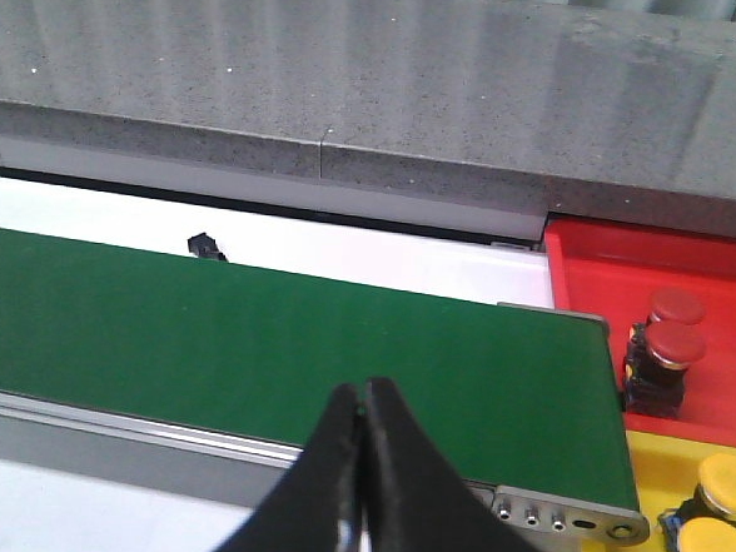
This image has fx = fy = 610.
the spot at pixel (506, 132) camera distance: 621 mm
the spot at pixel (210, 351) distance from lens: 399 mm
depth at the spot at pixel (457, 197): 592 mm
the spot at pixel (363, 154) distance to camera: 578 mm
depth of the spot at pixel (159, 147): 610 mm
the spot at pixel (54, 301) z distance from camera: 427 mm
